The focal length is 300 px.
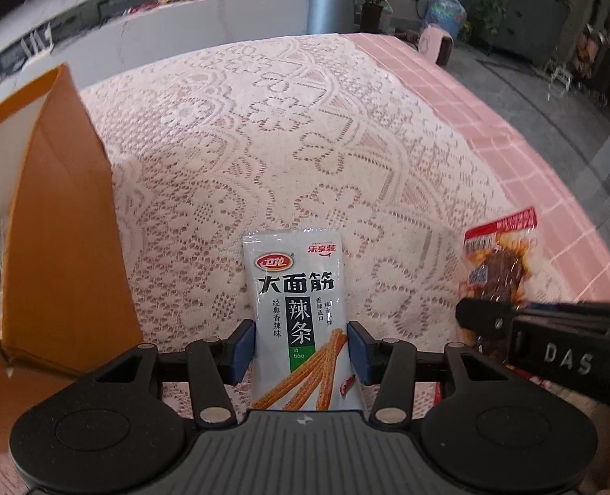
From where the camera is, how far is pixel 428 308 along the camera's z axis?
0.178m

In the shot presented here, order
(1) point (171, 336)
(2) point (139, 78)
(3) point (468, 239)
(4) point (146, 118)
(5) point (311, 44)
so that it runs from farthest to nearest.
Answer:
(5) point (311, 44) > (2) point (139, 78) > (4) point (146, 118) > (3) point (468, 239) > (1) point (171, 336)

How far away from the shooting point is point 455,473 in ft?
0.123

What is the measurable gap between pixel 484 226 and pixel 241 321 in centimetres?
17.4

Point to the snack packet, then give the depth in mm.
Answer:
(296, 310), 156 mm

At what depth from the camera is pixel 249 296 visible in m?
0.163

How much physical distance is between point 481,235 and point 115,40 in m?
1.656

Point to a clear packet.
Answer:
[499,262]

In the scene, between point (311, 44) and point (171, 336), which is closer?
point (171, 336)

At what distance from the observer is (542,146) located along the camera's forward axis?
107.2 centimetres

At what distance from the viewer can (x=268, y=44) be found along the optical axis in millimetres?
382

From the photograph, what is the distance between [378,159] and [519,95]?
1.972 m

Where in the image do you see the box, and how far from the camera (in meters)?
(62, 238), 0.096 meters

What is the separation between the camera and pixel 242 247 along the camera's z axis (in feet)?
0.622

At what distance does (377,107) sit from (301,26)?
1473 millimetres

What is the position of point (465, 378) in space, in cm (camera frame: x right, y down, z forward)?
(4.5, 3.6, 6.9)

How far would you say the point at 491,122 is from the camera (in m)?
0.316

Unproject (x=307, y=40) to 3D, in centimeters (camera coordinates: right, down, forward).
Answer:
(0.5, -33.4, 39.9)

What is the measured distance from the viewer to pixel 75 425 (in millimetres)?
42

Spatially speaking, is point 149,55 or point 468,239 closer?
point 468,239
